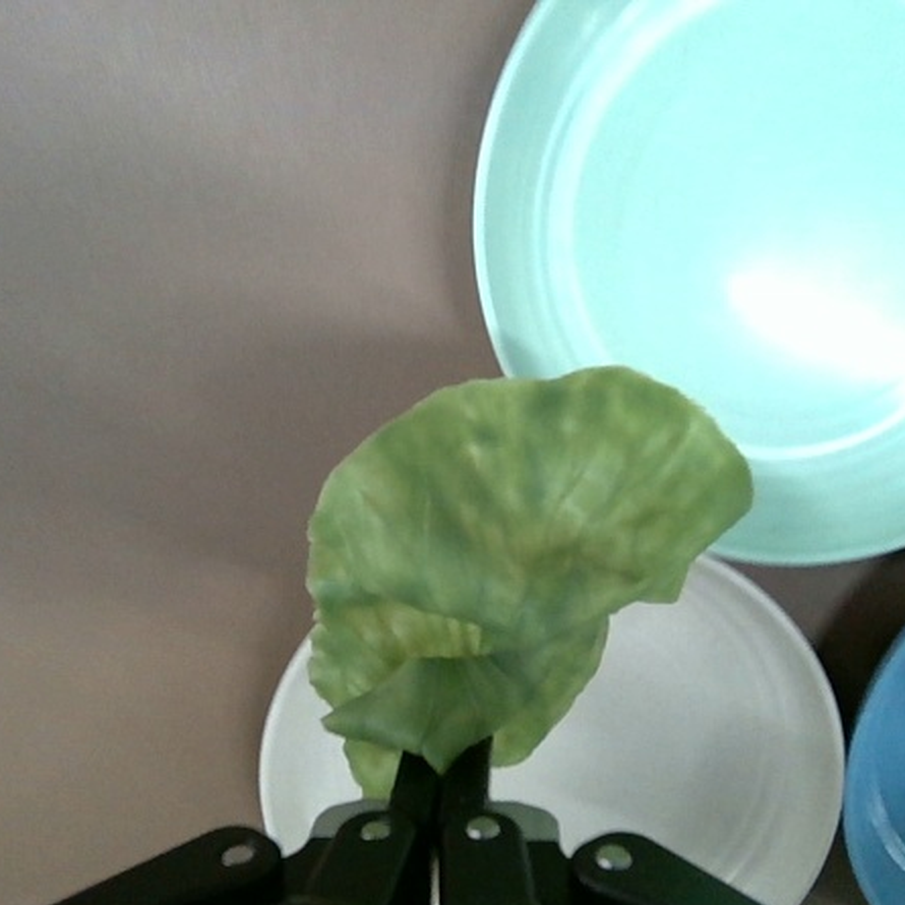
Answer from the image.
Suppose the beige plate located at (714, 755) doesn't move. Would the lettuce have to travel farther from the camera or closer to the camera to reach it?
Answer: Farther
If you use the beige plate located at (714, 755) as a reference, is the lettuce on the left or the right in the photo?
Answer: Left
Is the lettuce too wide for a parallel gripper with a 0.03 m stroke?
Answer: Yes
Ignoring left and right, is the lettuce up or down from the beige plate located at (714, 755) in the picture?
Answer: Up
